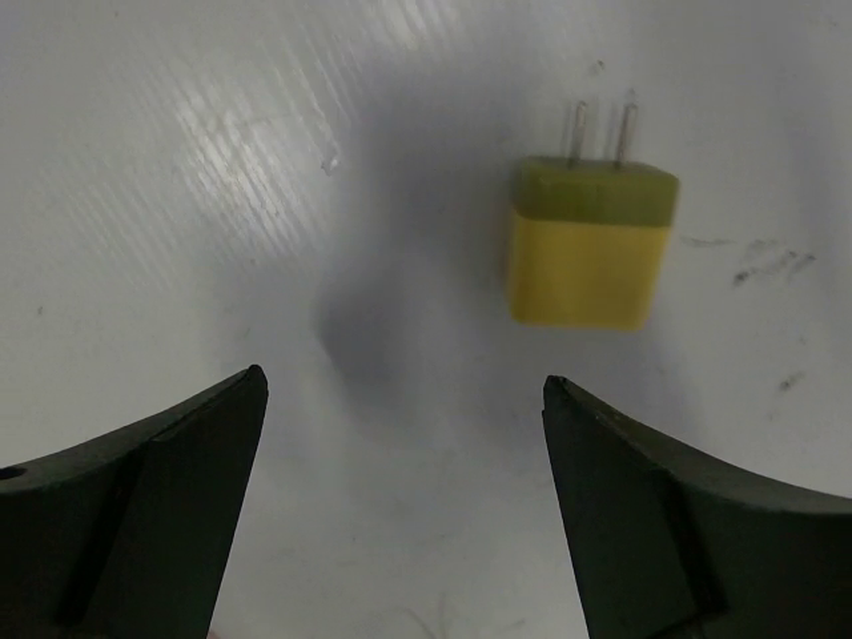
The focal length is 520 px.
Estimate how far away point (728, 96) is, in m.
0.145
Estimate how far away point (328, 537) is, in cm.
21.7
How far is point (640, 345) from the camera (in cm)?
17.7
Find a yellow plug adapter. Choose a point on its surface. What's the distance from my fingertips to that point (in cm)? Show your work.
Where the fingertips would meet: pixel (403, 385), depth ≈ 14.9 cm
Yellow plug adapter: pixel (593, 220), depth ≈ 13.5 cm
Ahead = object depth − fingertip depth = 13.5 − 14.9 = -1.4 cm
Right of the fingertips ≈ 5.0 cm
Down from the fingertips ≈ -4.4 cm
Straight-line distance = √(ahead² + right² + down²) = √((-1.4)² + 5.0² + (-4.4)²) = 6.8 cm
